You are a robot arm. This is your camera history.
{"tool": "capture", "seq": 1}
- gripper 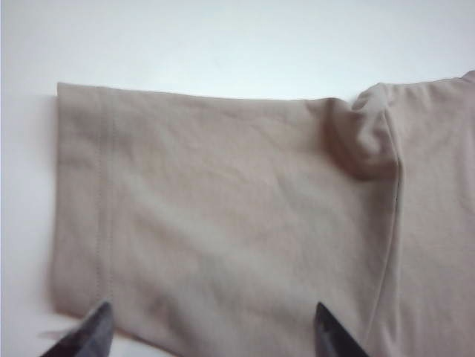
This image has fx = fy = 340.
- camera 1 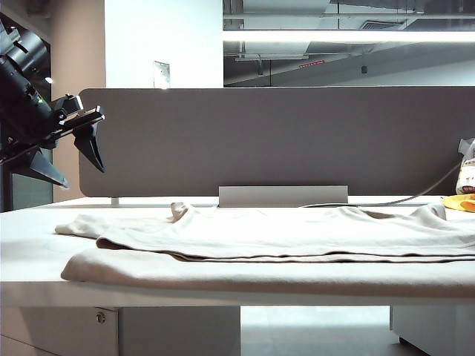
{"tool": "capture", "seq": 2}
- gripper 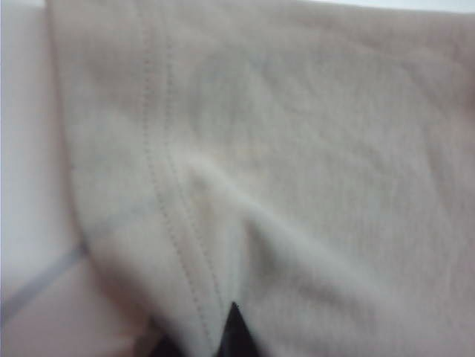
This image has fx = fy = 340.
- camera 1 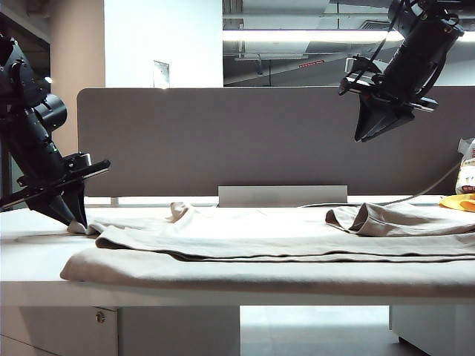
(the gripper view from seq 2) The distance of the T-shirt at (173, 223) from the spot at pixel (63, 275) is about 0.032 metres.
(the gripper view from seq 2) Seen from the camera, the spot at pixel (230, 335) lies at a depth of 0.081 metres.
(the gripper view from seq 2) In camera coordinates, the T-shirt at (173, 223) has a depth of 0.098 metres.
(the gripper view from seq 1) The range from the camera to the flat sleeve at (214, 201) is 0.203 metres.
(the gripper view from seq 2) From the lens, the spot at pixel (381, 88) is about 0.123 metres away.
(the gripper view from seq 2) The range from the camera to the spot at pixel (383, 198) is 0.125 metres.
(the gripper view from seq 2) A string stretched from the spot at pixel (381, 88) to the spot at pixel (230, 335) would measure 0.098 metres.
